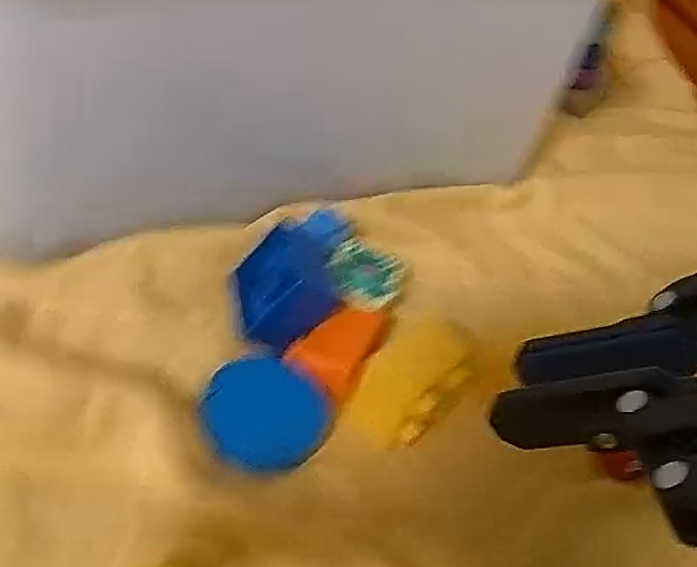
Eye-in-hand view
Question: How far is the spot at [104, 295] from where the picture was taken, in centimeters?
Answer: Approx. 25.3 centimeters

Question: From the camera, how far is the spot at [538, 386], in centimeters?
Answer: Approx. 18.5 centimeters

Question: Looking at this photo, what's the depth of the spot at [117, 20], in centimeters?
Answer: Approx. 20.8 centimeters

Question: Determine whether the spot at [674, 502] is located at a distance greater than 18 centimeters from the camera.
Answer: No

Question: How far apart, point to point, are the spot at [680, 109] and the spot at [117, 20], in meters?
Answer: Approx. 0.366 meters

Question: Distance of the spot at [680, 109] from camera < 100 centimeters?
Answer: Yes

